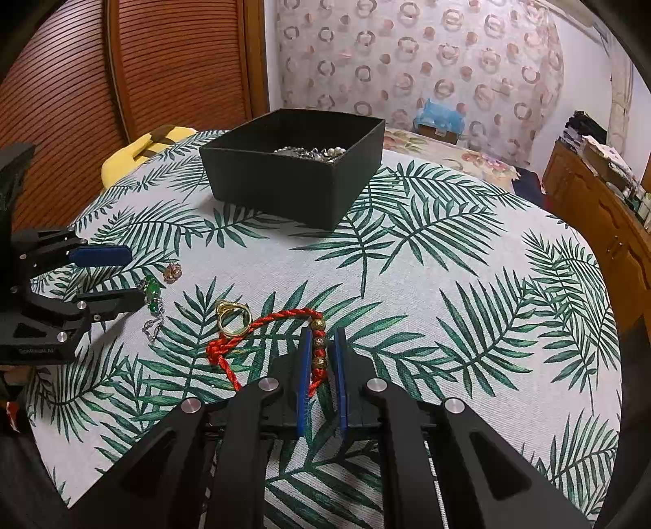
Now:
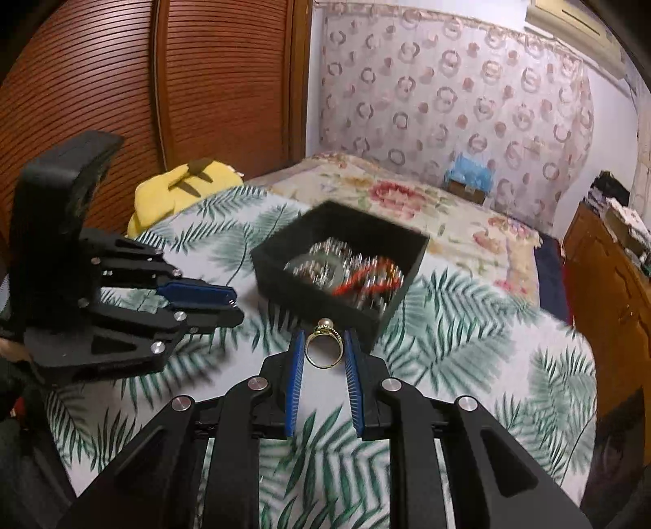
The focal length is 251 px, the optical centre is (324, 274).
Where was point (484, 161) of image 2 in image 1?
[453, 105]
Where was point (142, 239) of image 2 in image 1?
[105, 196]
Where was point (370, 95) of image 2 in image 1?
[330, 52]
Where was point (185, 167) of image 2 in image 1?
[148, 136]
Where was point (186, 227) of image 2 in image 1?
[148, 172]
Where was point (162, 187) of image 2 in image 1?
[127, 158]
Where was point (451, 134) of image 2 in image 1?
[416, 82]
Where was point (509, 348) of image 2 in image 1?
[497, 225]
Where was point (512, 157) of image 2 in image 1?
[481, 99]
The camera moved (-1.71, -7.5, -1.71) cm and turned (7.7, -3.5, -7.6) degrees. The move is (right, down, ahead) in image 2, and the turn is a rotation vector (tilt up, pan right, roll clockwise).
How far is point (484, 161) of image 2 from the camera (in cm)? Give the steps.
Match in image 1: (453, 105)
Lens distortion: too large to triangulate
Estimated depth ≈ 150.3 cm
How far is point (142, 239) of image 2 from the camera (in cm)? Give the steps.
Match in image 1: (105, 196)
Lens distortion: too large to triangulate
Estimated depth ≈ 32.2 cm
